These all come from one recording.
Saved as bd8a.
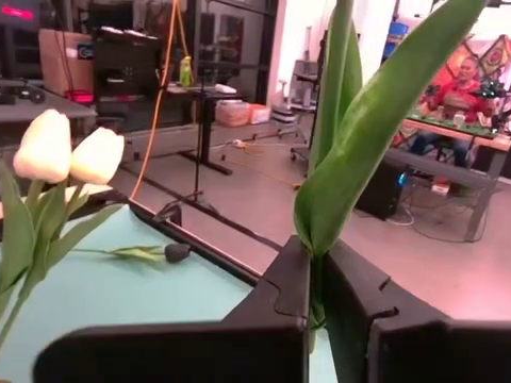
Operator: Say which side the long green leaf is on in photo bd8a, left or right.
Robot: Right
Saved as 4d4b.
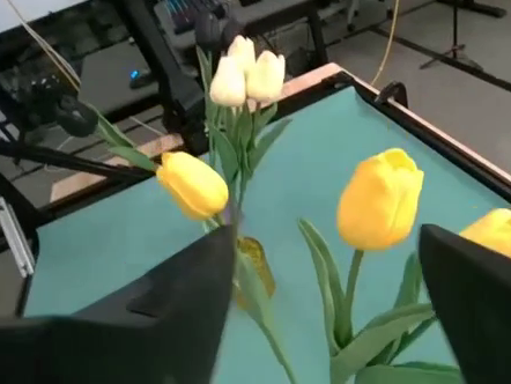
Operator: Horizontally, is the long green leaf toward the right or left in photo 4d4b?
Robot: Left
